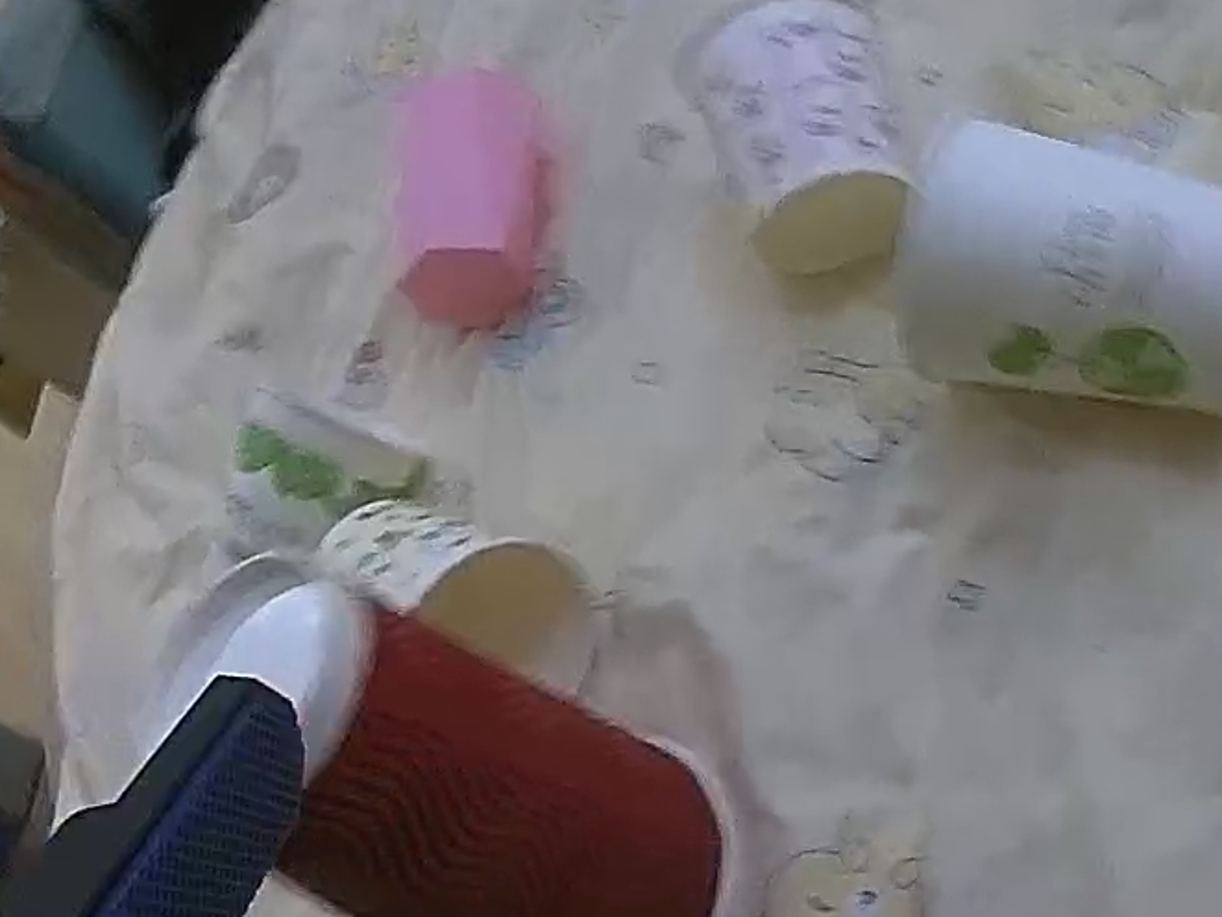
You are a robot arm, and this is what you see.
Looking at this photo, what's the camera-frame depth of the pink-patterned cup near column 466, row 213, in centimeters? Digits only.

42.9

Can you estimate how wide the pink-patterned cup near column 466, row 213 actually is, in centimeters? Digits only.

6.2

